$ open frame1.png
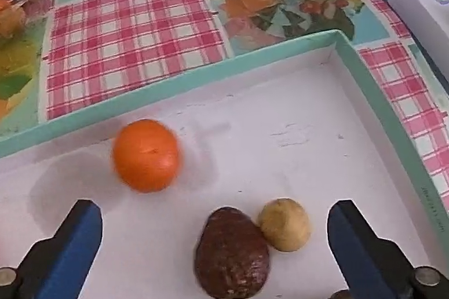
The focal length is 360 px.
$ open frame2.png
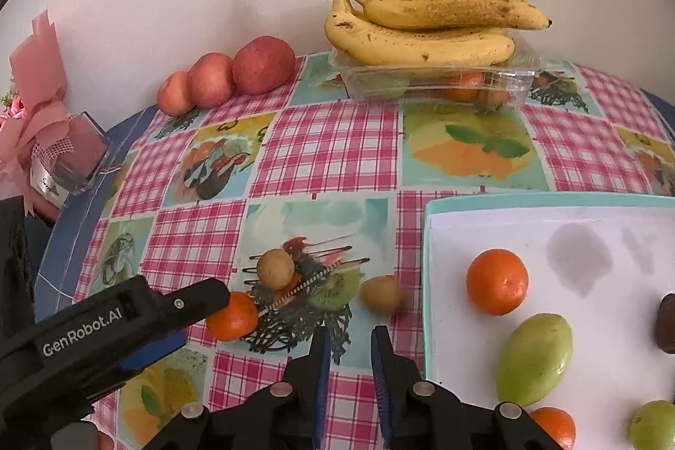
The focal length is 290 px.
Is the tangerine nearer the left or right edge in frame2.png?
right
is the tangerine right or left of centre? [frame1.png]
left
